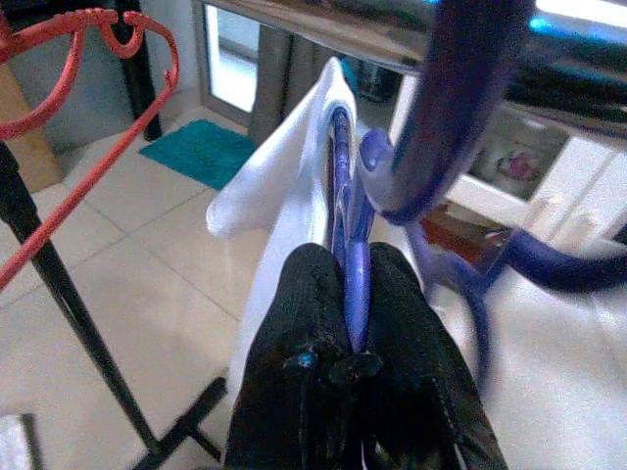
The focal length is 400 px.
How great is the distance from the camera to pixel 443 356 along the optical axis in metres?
0.062

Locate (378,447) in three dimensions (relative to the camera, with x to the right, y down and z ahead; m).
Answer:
(0.010, 0.033, 0.060)

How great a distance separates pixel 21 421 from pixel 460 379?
103.4 cm

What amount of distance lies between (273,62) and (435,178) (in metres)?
1.157

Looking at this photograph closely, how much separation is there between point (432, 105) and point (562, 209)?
75.8cm

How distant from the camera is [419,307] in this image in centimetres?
6.9

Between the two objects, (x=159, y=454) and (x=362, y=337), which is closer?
(x=362, y=337)

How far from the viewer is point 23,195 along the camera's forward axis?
355 mm

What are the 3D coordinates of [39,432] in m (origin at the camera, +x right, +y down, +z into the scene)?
(-0.552, 0.406, 0.806)

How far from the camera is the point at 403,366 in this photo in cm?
6.1

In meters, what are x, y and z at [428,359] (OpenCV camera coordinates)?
(0.018, 0.020, 0.061)

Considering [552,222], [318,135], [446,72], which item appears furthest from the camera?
[552,222]

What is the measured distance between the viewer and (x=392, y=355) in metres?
0.063

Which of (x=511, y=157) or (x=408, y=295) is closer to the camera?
(x=408, y=295)

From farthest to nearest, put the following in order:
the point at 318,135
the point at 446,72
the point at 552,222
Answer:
the point at 552,222 → the point at 318,135 → the point at 446,72

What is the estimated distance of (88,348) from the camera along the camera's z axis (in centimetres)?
50.0

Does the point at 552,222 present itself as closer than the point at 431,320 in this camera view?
No

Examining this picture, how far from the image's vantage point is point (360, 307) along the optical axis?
69 mm

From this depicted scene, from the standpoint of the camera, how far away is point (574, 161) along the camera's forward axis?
65.4 centimetres

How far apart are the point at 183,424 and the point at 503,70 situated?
3.011 ft

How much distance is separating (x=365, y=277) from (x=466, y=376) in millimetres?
23

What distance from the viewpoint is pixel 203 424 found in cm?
83.1

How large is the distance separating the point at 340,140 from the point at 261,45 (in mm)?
1122
